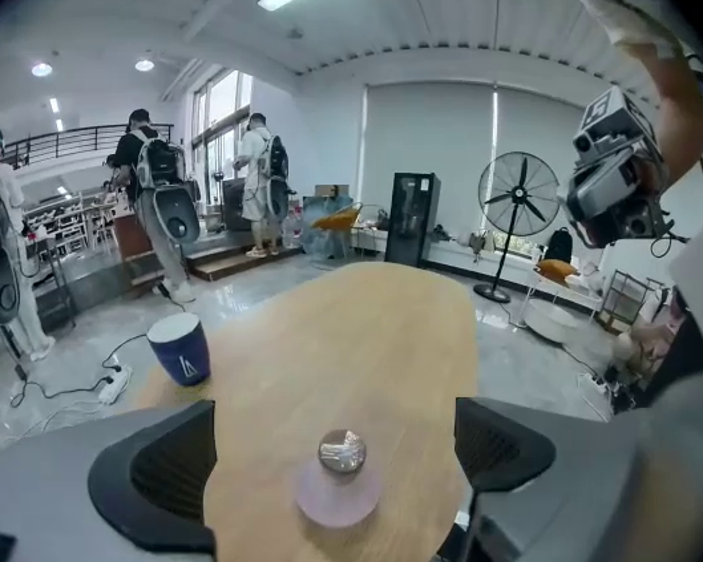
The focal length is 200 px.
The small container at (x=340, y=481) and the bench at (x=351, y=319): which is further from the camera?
the bench
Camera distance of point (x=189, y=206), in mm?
around 1234 millimetres
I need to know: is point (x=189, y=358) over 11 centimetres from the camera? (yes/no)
yes
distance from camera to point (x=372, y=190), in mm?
around 2893 millimetres
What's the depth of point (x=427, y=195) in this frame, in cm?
around 177.2 centimetres
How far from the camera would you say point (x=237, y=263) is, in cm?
around 201.5 centimetres
